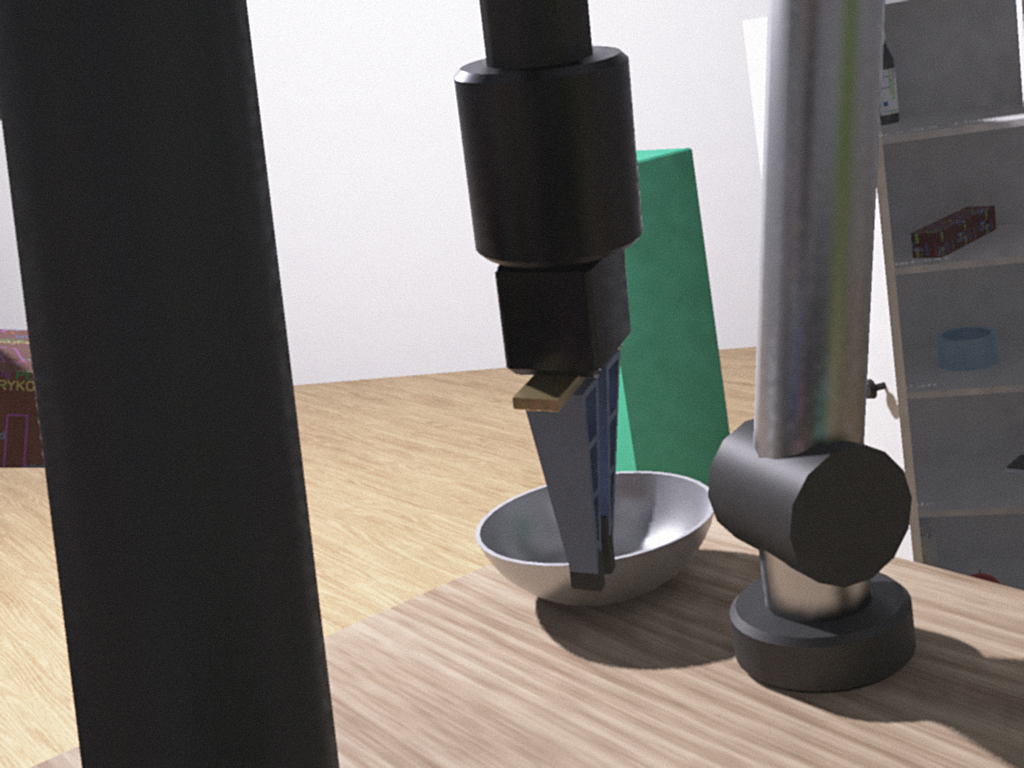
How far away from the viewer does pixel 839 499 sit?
28.03 inches

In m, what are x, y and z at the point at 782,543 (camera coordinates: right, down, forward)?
(0.149, 0.088, 0.716)

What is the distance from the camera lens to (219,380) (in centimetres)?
21.3

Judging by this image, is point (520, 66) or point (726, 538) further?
point (726, 538)

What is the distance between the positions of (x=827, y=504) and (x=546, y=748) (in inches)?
8.18

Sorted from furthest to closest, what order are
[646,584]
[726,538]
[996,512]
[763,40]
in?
1. [996,512]
2. [763,40]
3. [726,538]
4. [646,584]

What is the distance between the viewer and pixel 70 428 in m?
0.211

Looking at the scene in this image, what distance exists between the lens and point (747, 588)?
80.4 centimetres

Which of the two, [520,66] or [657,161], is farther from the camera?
[657,161]

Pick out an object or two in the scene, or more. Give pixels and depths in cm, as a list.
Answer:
- bowl [637, 528]: 98.0 cm

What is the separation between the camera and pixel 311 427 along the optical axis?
3.932m

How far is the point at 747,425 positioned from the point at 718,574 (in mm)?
174

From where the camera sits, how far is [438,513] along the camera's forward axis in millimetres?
3006

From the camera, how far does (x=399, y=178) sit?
4.164 metres

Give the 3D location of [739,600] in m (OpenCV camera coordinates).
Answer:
(0.138, 0.132, 0.790)

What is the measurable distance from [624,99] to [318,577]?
7.669ft

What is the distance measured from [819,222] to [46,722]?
2009 millimetres

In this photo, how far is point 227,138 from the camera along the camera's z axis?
21.8 cm
